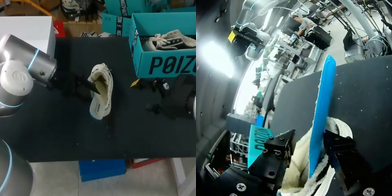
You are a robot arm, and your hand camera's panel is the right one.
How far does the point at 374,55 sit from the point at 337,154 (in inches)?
38.21

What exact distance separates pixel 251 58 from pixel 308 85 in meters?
0.369

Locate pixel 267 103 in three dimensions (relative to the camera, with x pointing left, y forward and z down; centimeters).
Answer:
(40.6, 128.0, 8.1)

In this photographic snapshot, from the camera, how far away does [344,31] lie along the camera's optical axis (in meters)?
1.368

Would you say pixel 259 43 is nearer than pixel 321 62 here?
Yes

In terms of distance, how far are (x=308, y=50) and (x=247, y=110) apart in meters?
4.986

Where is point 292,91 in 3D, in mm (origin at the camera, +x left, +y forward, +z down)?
(8, 475, -37)

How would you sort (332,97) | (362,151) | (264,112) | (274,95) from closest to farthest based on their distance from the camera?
(362,151) < (332,97) < (274,95) < (264,112)

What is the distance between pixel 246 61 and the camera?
4.486m

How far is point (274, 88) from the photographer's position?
4.135 ft

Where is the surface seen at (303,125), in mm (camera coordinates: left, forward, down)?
(-29, 275, 90)

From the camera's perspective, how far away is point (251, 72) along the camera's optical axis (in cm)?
477.7

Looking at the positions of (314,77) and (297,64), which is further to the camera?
(297,64)

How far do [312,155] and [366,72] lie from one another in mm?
189

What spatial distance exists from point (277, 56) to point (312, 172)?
3.729 metres

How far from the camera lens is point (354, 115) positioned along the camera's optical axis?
0.133 m

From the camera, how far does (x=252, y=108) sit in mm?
5052

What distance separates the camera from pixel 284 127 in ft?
1.309

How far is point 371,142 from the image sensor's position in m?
0.083

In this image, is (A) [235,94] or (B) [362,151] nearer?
(B) [362,151]

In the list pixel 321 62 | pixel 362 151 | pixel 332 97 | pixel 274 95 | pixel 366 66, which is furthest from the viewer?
pixel 321 62

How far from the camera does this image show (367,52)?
0.510 m

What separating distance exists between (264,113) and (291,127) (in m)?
1.149
